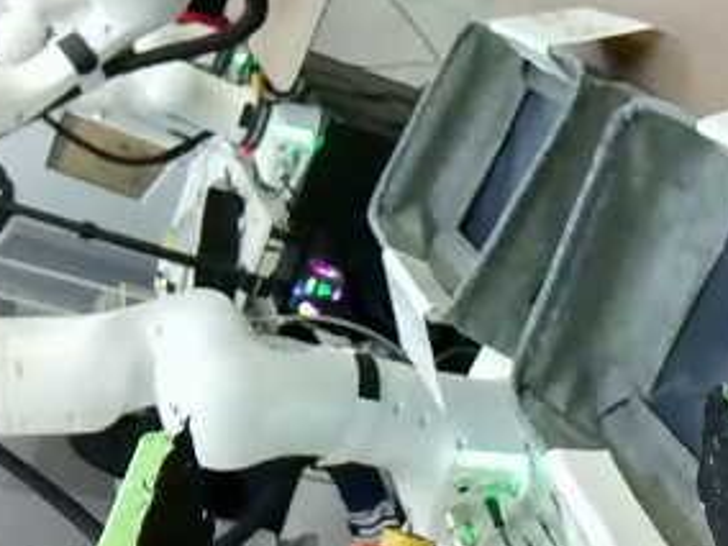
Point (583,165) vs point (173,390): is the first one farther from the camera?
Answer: no
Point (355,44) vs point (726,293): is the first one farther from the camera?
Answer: yes
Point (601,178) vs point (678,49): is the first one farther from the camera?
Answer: no
